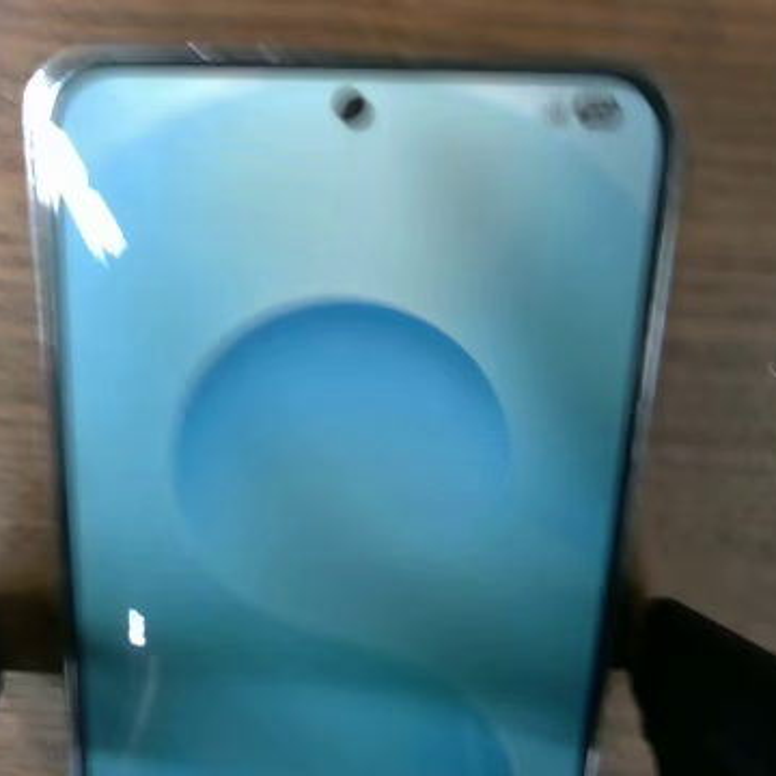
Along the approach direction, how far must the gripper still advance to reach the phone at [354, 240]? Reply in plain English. For the fingertips to be even with the phone at [354, 240], the arm must advance 0.7 cm.
